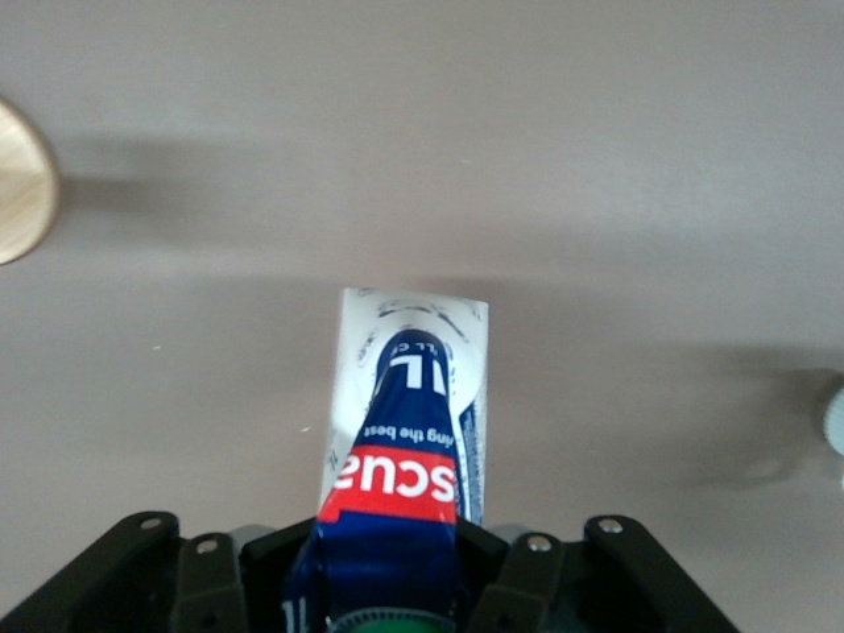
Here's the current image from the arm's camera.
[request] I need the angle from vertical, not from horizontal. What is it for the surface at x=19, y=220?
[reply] roughly 88 deg
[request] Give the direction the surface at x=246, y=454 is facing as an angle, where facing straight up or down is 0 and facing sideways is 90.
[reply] roughly 0 deg
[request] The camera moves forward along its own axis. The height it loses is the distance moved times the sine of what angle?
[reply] roughly 78 deg
